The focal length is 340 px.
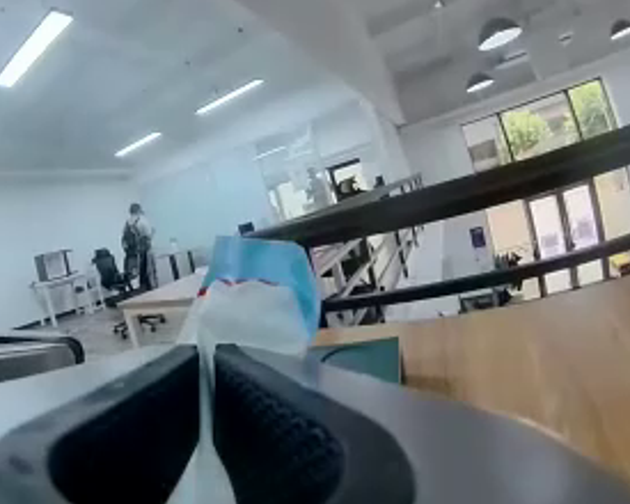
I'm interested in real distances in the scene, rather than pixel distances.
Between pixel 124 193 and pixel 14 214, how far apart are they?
8.394 ft

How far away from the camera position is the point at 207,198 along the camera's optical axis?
6.560 meters

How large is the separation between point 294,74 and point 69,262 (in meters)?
5.669

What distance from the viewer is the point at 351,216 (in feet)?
2.954

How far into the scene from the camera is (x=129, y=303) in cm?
180.9

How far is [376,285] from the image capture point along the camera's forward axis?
266.2 centimetres

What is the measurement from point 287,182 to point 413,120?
10.853 feet

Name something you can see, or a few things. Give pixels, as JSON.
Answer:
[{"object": "bag", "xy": [250, 289]}]

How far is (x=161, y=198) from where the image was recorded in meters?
6.813

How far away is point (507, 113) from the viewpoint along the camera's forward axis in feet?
22.495

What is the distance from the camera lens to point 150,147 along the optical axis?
253.42 inches

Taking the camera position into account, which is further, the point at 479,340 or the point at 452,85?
the point at 452,85

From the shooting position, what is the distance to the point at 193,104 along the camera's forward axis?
5.991 meters

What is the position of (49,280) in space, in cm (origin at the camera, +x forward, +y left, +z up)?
(502.5, 458.7, -71.6)

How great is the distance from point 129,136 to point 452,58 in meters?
7.250

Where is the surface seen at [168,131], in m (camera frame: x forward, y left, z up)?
(6.273, 2.910, 2.411)

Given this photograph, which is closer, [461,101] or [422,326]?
[422,326]

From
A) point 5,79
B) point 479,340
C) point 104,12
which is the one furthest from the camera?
point 104,12
